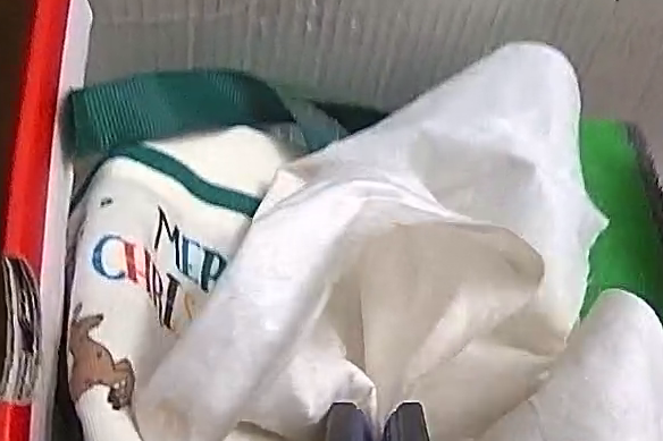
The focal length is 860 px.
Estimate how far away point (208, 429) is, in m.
0.139
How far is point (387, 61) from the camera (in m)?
0.248
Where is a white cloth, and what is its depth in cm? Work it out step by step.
Position in the image: (411, 261)
Edges: (135, 419), (586, 265)
Apparent size = √((586 − 135)² + (419 − 265)²) = 477 px
Actual size ≈ 9.3 cm
Distance = focal length × actual size / apparent size = 860 × 9.3 / 477 = 16.8 cm
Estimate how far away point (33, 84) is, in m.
0.165
